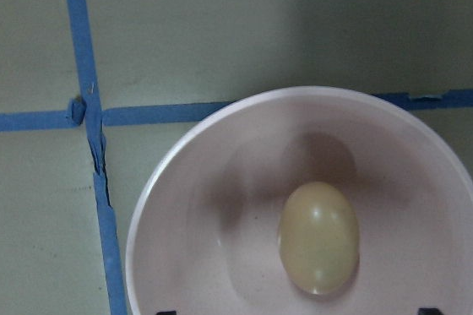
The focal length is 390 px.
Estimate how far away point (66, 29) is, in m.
0.20
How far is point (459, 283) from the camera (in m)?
0.17
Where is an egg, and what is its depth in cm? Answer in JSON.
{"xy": [318, 229], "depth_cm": 19.1}
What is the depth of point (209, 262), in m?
0.21
